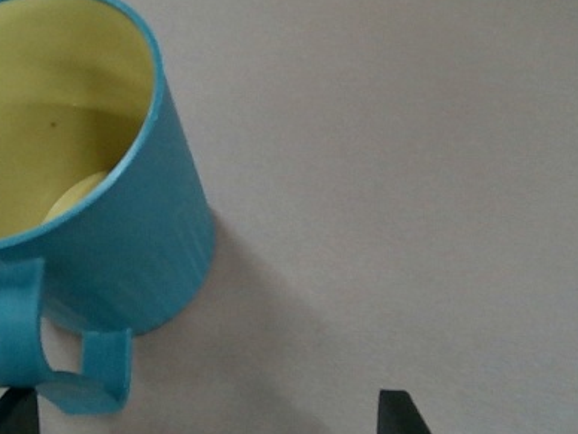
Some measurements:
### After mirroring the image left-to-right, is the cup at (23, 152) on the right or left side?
right

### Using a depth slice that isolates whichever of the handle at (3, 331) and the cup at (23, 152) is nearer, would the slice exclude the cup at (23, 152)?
yes

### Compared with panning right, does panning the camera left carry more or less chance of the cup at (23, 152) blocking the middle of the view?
more

